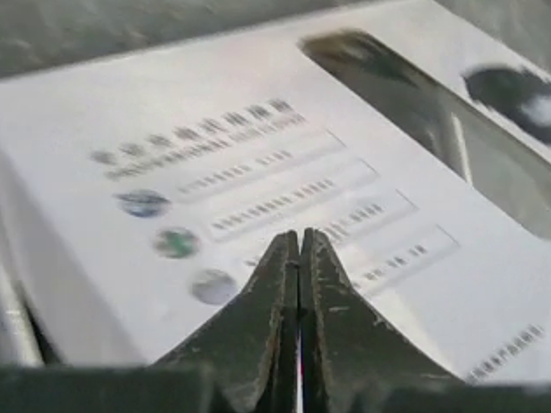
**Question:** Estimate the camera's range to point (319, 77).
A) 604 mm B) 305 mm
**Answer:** B

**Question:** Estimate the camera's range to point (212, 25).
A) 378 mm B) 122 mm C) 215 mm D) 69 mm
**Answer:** A

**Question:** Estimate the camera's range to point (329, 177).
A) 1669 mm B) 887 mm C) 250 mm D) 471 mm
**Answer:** C

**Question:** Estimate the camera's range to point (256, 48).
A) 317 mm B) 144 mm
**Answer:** A

